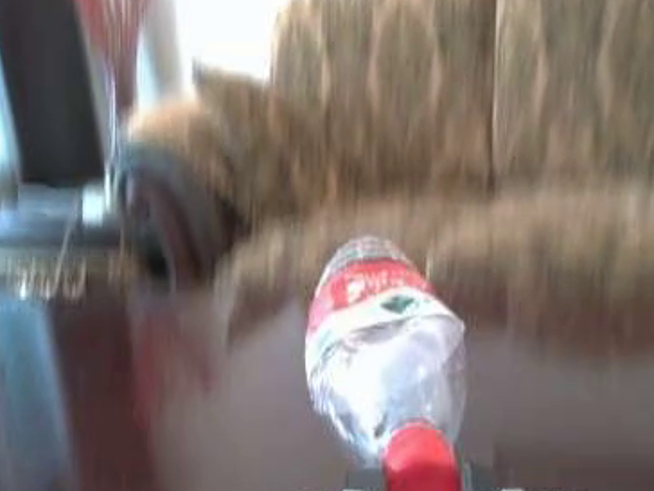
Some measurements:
Compare the surface at 103,222 with the surface at 577,229: which one is closer to the camera? Tell me briefly.
Should be the surface at 577,229.

Work out which of the surface at 96,436 and the surface at 214,322 is closer to the camera. Tell me briefly.
the surface at 96,436

Given the surface at 180,231 and the surface at 566,344, return the one closer to the camera. Tell me briefly.
The surface at 566,344 is closer.

